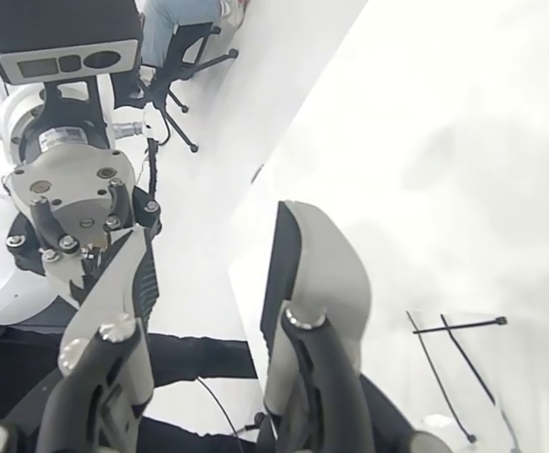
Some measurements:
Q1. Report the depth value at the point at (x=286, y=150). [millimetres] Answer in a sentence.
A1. The depth of the point at (x=286, y=150) is 517 mm.

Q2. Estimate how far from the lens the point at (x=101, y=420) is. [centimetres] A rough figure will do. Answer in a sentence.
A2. From the viewpoint of this photo, the point at (x=101, y=420) is 7 cm away.

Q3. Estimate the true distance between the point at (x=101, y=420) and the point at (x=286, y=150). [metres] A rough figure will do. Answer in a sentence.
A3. The distance of the point at (x=101, y=420) from the point at (x=286, y=150) is about 0.47 m.

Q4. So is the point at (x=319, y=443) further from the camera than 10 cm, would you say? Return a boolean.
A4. false

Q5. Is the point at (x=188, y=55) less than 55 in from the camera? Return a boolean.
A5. false

